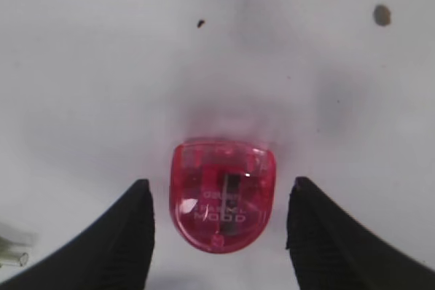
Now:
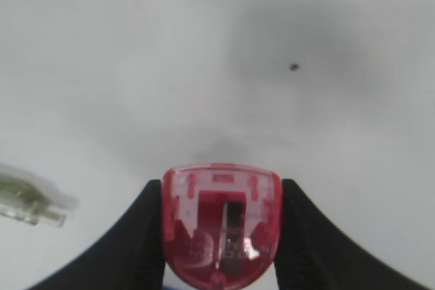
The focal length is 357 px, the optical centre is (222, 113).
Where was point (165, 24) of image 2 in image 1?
[17, 23]
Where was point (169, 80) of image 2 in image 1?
[53, 83]
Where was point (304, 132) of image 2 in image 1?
[224, 90]
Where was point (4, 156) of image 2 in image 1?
out of view
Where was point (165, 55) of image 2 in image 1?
[35, 57]
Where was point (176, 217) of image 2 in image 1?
moved
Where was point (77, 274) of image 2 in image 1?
on the gripper
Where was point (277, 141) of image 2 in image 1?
[200, 110]
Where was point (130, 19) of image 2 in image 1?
out of view
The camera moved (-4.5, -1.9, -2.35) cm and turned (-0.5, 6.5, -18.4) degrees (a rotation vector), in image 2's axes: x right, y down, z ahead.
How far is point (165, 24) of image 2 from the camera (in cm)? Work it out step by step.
Same point in image 1: (17, 23)
Lens distortion: small
Corrected for the turn = (17, 23) rotated by (0.5, -6.5, 18.4) degrees = (3, -58)
Disparity in x = 3 - 165 = -162 px
Pixels from centre = 3 - 222 = -219 px
Depth = (focal length * move right - pixels from centre * move ahead) / disparity = (357 * (-4.5) - (-219) * (-2.35)) / (-162) = (-1606.5 - 514.65) / (-162) = -2121.15 / (-162) = 13.1 cm
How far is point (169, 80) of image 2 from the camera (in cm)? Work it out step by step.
Same point in image 1: (53, 83)
Lens distortion: small
Corrected for the turn = (53, 83) rotated by (0.5, -6.5, 18.4) degrees = (21, 16)
Disparity in x = 21 - 169 = -148 px
Pixels from centre = 21 - 222 = -201 px
Depth = (focal length * move right - pixels from centre * move ahead) / disparity = (357 * (-4.5) - (-201) * (-2.35)) / (-148) = (-1606.5 - 472.35) / (-148) = -2078.85 / (-148) = 14.0 cm
